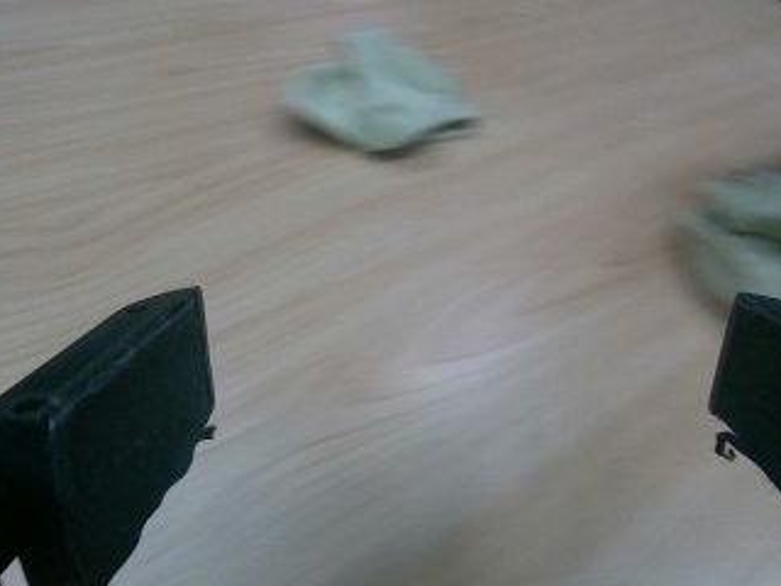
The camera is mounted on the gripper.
For my lab report, what is the width of the fabric at column 381, row 98, in centimeters? Leave out the unit.
7.2
